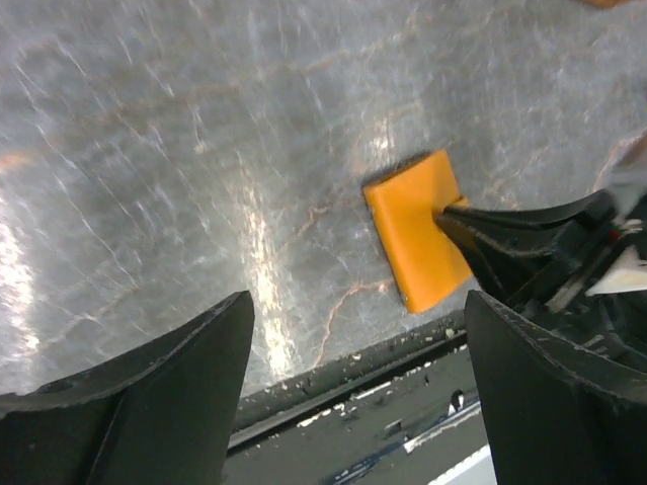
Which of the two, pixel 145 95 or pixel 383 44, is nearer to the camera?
pixel 145 95

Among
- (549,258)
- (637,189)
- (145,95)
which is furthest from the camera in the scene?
(145,95)

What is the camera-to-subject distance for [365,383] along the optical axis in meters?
0.340

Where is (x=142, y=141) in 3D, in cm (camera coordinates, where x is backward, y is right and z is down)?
(-24.2, -9.6, -5.4)

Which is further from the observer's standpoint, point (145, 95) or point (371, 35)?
point (371, 35)

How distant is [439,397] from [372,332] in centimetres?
10.2

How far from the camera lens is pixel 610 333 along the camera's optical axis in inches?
8.18

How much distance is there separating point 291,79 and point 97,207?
5.18 inches

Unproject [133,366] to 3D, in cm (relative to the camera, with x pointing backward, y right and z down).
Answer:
(-8.5, -3.5, 2.3)

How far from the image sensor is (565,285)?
0.655 ft

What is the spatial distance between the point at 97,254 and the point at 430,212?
0.216 meters

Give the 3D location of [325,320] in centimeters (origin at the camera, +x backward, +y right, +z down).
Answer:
(-31.1, 0.2, 5.5)

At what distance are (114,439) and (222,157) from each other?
21.2cm

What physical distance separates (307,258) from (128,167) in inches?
4.68

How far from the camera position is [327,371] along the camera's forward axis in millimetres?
321

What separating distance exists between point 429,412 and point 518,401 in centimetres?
30.3

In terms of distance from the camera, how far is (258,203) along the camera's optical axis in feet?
0.905

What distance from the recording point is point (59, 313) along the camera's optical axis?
0.779ft

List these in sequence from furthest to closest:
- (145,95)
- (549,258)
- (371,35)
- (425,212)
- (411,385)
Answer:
1. (411,385)
2. (425,212)
3. (371,35)
4. (145,95)
5. (549,258)

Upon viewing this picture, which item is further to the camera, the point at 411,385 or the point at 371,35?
the point at 411,385

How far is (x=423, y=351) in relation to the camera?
0.367m

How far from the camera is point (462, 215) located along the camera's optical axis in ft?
0.971

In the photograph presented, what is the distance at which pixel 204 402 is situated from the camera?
0.103m
